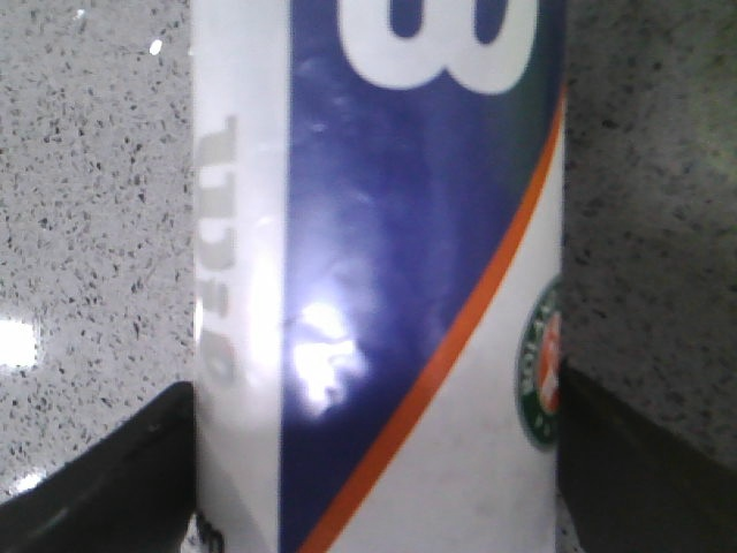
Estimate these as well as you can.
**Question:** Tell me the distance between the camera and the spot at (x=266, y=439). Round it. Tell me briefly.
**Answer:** The spot at (x=266, y=439) sits 0.08 m from the camera.

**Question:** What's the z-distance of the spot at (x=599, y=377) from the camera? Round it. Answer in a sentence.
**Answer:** The spot at (x=599, y=377) appears at a camera distance of 0.13 m.

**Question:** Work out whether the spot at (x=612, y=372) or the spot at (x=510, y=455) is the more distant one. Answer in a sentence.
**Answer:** For the spot at (x=612, y=372) versus the spot at (x=510, y=455), the deeper object is the spot at (x=612, y=372).

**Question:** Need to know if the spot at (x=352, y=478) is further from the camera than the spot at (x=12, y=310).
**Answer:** no

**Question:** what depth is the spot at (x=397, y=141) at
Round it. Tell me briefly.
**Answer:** The spot at (x=397, y=141) is at a depth of 0.07 m.

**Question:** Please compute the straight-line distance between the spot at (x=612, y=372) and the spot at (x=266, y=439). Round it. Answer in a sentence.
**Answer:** The vector from the spot at (x=612, y=372) to the spot at (x=266, y=439) has a length of 0.09 m.

